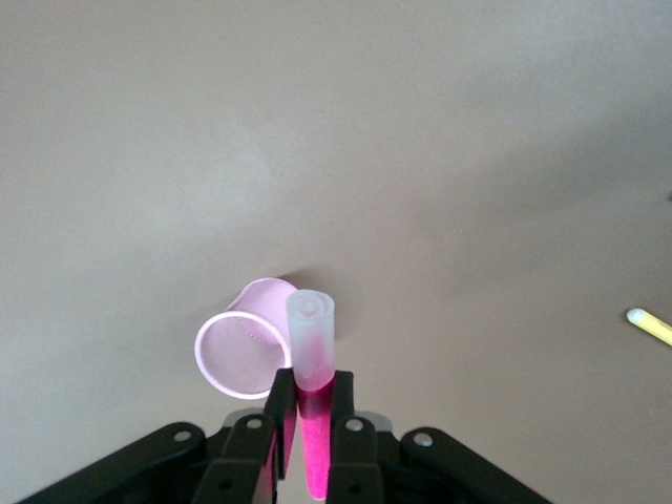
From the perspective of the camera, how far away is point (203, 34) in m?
0.383

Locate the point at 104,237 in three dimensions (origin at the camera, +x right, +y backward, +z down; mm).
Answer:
(-268, -462, -21)

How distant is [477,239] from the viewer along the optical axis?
404mm

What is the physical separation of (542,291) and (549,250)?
43 mm

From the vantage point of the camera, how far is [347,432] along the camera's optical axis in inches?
4.52

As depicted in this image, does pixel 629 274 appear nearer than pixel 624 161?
No

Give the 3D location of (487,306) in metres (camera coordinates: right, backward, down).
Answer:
(0.155, -0.423, 0.052)

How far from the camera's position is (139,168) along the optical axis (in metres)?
0.431

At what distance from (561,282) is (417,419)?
0.221 m

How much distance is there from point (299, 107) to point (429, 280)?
21.7 centimetres

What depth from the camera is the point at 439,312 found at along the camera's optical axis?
1.417 ft

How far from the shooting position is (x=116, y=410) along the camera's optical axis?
535 millimetres

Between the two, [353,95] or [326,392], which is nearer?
[326,392]

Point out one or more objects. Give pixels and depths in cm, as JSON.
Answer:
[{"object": "pink cup", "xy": [244, 351], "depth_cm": 43.9}, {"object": "pink marker", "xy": [313, 420], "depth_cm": 15.1}]

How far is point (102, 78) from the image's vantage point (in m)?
0.408

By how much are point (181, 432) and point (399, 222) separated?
0.327 m

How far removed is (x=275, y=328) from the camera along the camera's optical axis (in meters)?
0.357
